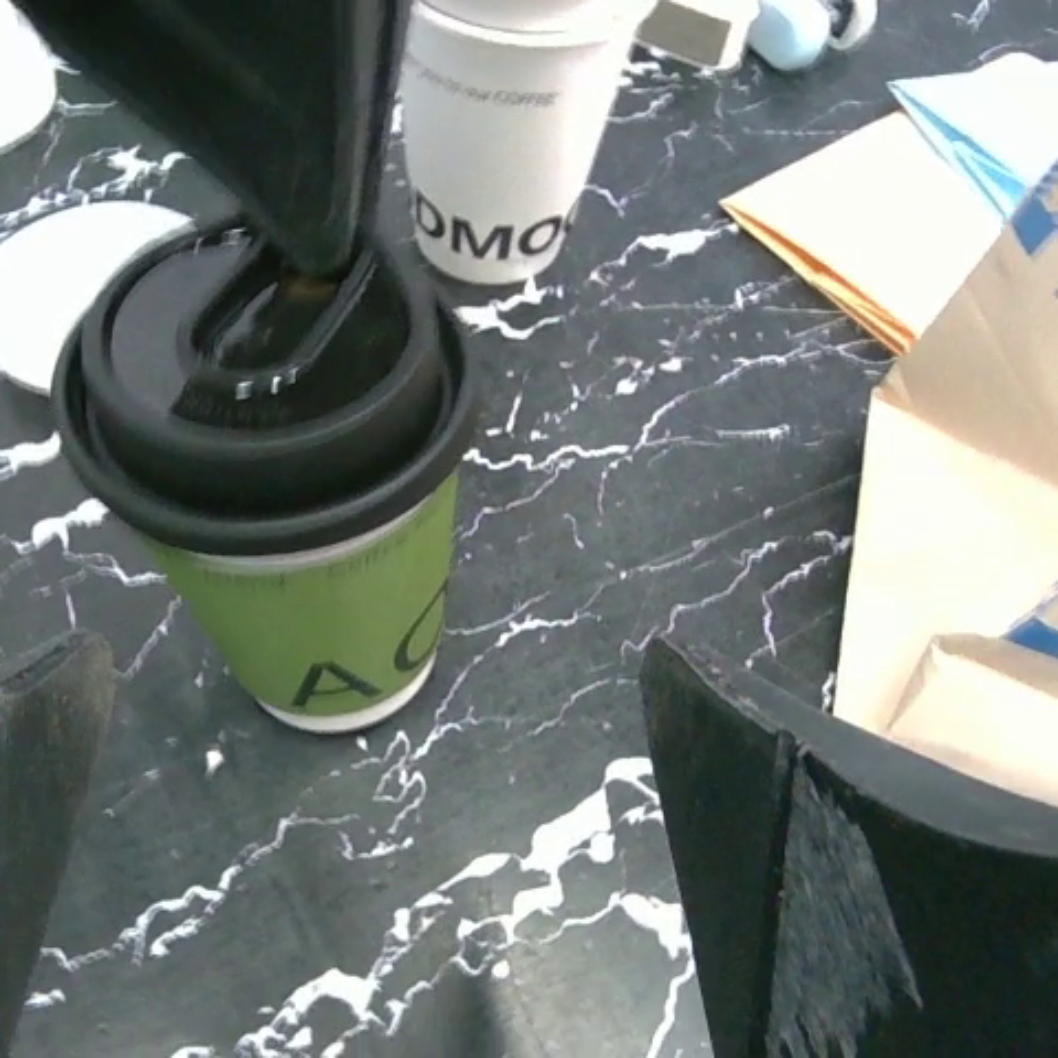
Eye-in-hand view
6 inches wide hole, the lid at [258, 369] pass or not yes
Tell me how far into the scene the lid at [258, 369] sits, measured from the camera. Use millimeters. around 187 millimeters
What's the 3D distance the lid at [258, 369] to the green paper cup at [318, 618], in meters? around 0.054 meters
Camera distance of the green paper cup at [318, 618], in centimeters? around 20.6 centimeters
